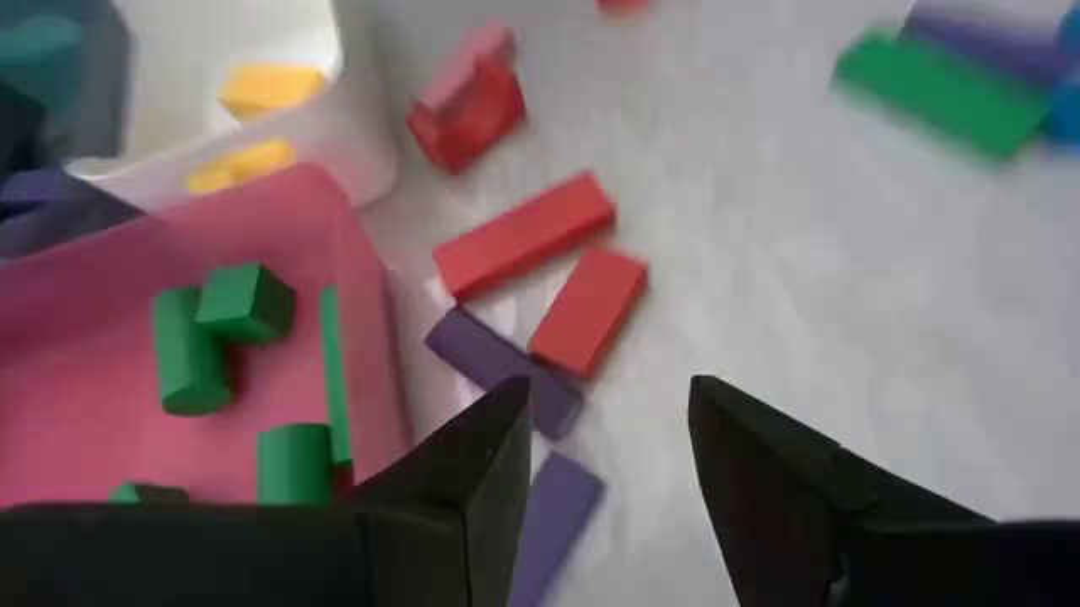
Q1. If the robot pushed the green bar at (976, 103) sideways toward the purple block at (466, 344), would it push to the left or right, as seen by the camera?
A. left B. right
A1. A. left

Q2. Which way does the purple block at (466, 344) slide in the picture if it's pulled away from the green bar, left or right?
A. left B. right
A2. A. left

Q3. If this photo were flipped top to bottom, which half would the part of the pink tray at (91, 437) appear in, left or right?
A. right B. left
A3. B. left

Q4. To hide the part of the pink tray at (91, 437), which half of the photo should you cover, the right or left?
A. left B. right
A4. A. left

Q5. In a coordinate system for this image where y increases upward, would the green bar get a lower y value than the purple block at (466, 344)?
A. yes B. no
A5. B. no

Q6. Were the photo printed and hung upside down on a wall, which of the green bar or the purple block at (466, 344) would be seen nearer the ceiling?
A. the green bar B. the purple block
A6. B. the purple block

